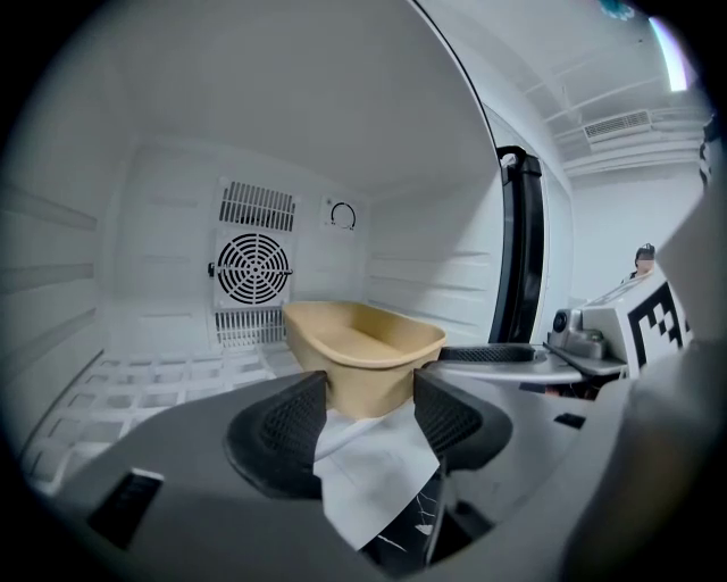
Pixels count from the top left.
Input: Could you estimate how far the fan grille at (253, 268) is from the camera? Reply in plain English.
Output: Depth: 17.4 cm.
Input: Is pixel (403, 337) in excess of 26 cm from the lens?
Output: No.
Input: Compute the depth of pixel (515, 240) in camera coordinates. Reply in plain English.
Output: Around 15.8 cm.
